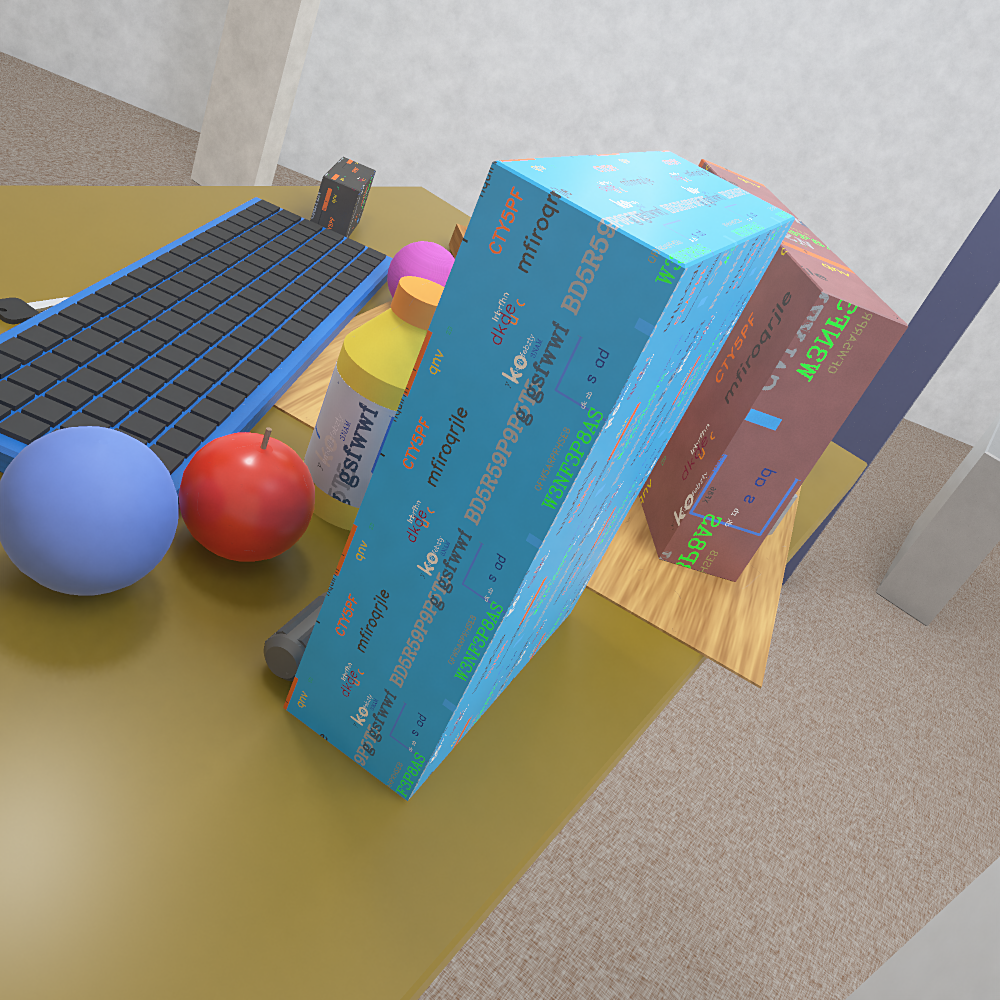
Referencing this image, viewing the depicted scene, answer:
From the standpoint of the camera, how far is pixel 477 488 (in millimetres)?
297

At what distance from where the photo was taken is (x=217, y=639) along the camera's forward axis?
1.276 ft

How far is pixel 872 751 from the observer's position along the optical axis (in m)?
1.77

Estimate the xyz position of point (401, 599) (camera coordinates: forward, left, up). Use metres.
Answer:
(0.326, 0.034, -0.035)

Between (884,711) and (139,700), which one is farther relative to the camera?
(884,711)

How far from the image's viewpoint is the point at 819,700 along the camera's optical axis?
1.84 meters

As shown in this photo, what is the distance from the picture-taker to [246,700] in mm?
369

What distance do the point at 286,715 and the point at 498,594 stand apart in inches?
4.65

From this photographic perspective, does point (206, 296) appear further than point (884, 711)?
No

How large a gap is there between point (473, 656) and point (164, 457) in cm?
20.8

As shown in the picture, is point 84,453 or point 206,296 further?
point 206,296

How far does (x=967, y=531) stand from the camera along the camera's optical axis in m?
2.17

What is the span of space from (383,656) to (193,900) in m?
0.10

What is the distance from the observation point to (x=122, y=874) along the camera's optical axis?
294 mm

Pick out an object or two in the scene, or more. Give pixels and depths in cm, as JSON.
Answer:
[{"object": "keyboard", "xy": [187, 335], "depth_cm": 54.6}, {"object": "box", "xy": [524, 439], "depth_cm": 28.4}]

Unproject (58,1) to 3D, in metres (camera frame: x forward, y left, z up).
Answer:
(2.980, 1.401, 1.582)

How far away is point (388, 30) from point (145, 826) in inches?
123.61

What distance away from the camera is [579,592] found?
0.48 metres
